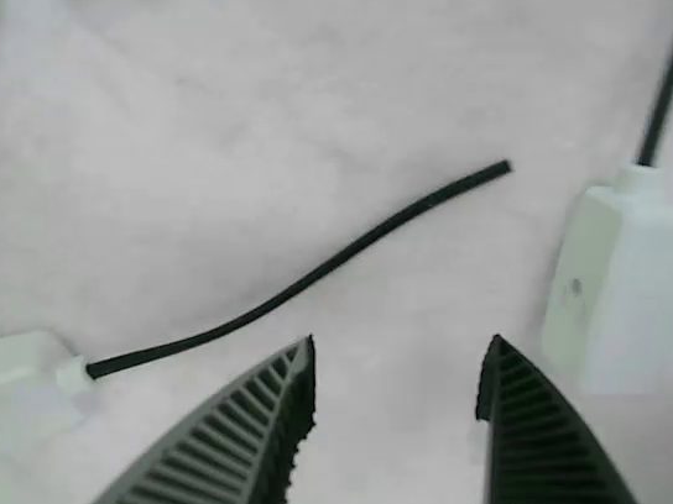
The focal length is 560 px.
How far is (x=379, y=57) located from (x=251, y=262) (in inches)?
2.38

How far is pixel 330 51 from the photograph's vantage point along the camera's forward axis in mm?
111

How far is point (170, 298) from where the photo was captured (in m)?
0.15

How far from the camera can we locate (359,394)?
0.18m

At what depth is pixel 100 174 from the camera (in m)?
0.12

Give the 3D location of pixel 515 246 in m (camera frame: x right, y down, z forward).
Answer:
(0.045, -0.001, 0.143)

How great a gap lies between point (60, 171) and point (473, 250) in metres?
0.10

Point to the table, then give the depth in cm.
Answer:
(262, 145), 12.3 cm

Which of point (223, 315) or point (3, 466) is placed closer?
point (223, 315)

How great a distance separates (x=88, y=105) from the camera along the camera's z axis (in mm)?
115

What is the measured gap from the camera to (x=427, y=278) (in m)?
0.15

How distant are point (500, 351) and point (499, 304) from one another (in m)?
0.04

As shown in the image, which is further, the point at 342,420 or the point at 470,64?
the point at 342,420

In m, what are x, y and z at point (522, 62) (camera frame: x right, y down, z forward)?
(0.038, -0.038, 0.114)

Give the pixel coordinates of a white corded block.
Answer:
(625, 279)

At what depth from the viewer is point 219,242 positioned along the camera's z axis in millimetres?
139

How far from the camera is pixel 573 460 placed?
0.09 meters

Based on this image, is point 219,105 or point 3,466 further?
point 3,466
